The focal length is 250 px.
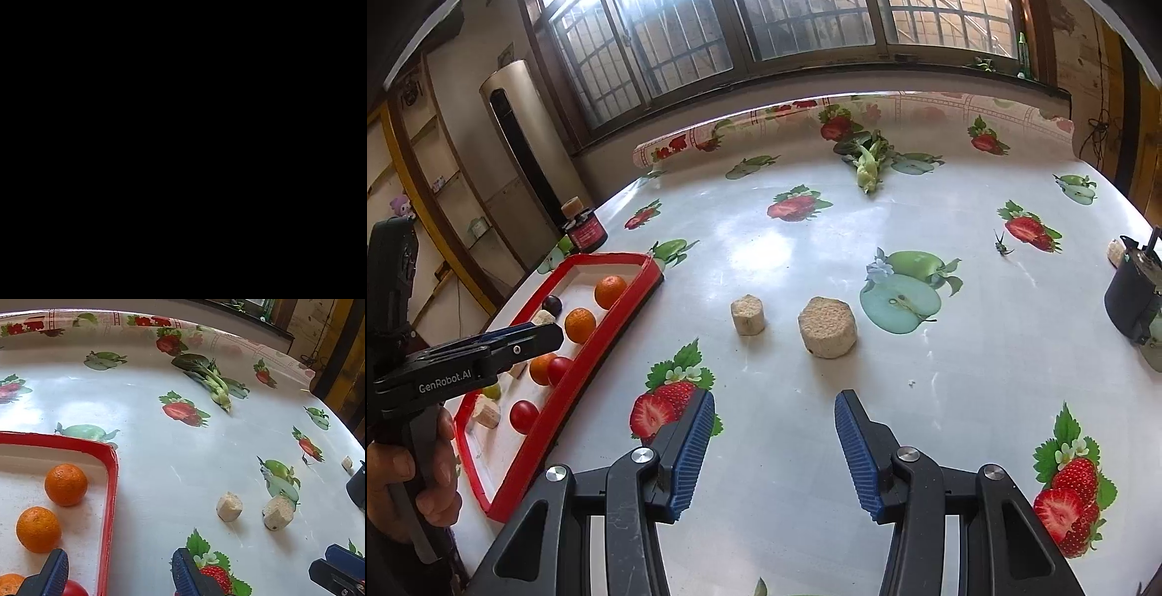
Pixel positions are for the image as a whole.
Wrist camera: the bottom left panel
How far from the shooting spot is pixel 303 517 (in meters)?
0.289

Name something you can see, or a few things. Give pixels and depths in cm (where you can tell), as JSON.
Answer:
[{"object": "red-rimmed tray", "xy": [110, 484]}, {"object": "leafy green vegetable", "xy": [211, 380], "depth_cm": 44.9}, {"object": "tablecloth roll", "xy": [68, 322], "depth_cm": 39.0}]

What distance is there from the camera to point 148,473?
0.828ft

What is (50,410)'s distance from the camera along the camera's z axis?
282mm

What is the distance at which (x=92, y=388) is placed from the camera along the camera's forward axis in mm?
347

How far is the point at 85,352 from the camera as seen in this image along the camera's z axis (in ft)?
1.469

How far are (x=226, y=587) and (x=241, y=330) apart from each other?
1344 mm

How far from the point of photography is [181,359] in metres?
0.498

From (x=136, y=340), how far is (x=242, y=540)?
455 mm

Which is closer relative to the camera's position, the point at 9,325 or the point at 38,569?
the point at 38,569

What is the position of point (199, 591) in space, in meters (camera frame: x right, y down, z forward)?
(0.009, 0.052, 0.080)

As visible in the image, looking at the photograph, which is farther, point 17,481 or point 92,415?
point 92,415

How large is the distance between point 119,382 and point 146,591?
0.314 metres

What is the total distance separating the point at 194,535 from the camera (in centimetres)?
21.5

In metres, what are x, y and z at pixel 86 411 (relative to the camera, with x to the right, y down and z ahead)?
(-0.122, -0.049, 0.300)

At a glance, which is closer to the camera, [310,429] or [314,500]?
[314,500]

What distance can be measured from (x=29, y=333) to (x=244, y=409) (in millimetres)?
456

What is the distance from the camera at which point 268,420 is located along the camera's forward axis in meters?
0.452
